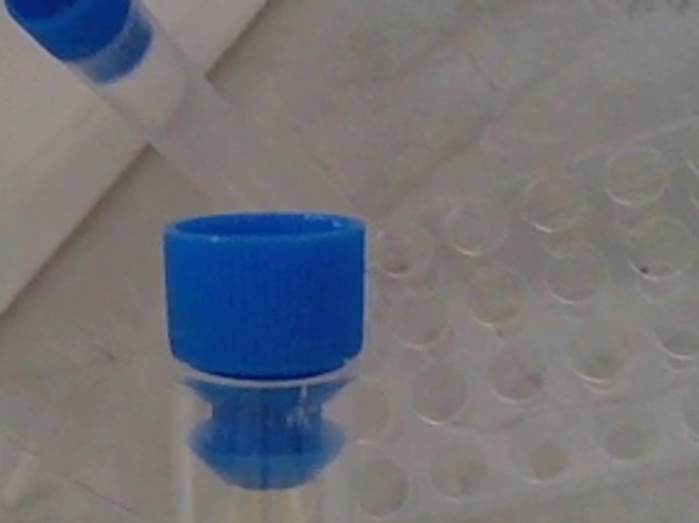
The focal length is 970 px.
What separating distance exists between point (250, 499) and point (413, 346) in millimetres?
196

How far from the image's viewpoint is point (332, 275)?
72mm

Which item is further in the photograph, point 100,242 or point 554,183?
point 100,242

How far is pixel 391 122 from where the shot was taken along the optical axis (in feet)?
0.970

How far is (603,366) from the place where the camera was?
252 mm

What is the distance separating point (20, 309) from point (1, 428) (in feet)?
0.131

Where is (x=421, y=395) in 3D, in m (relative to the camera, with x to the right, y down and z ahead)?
(0.019, 0.037, 0.264)

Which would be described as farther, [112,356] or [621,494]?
[112,356]

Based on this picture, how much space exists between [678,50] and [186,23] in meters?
0.137

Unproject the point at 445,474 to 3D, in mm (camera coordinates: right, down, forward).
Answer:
(25, 57, 257)

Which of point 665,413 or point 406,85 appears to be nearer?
point 665,413

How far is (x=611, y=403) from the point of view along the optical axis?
250 mm

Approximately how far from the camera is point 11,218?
0.280 meters

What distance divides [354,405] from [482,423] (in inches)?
1.41

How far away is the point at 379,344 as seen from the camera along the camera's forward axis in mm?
272

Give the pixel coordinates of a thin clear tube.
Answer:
(260, 484)

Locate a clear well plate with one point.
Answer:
(626, 309)

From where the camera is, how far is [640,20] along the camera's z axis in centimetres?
28.3

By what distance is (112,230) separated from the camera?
0.313 m
